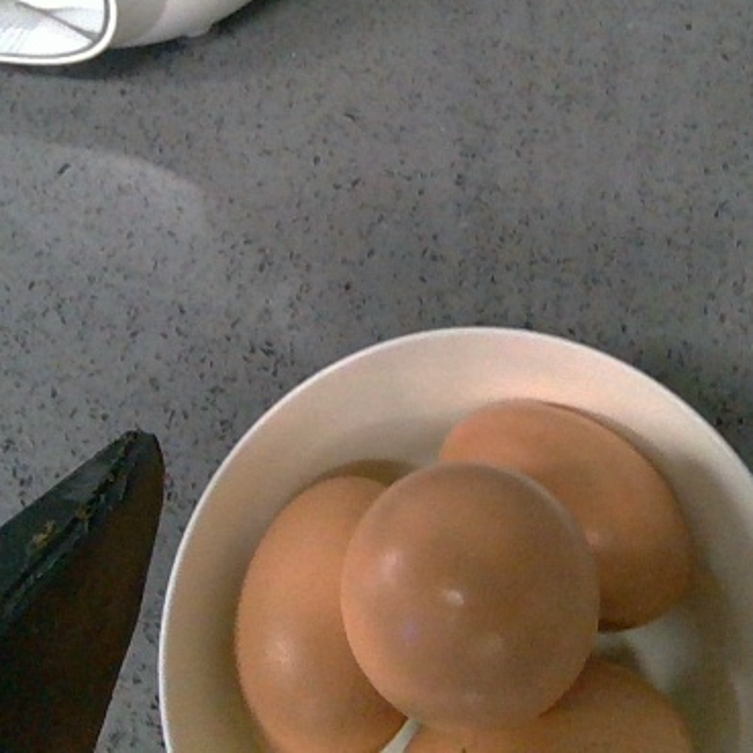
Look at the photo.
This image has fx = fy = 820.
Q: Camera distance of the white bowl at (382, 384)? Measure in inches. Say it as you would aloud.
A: seven inches
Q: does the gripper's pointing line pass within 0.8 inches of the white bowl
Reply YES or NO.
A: NO
